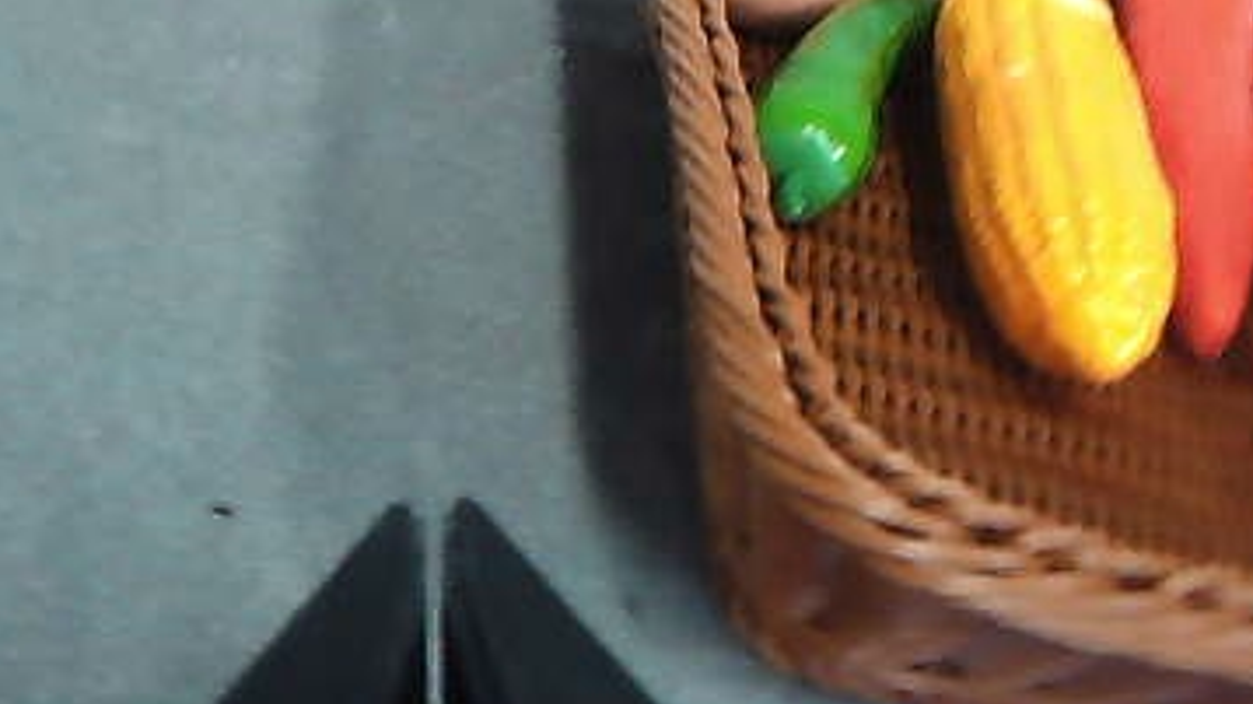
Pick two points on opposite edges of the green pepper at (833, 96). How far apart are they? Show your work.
True size ≈ 2.5 cm
Endpoints: (779, 74), (879, 116)
Apparent size = √((879 - 779)² + (116 - 74)²) = 108 px
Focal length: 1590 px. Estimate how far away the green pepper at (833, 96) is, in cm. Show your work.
Depth = focal length × true size / apparent size = 1590 × 2.5 / 108 = 36.8 cm
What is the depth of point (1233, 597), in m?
0.231
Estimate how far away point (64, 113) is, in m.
0.345
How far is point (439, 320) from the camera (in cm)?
32.9
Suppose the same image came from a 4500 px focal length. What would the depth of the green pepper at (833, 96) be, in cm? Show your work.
Depth = focal length × true size / apparent size = 4500 × 2.5 / 108 = 104.2 cm
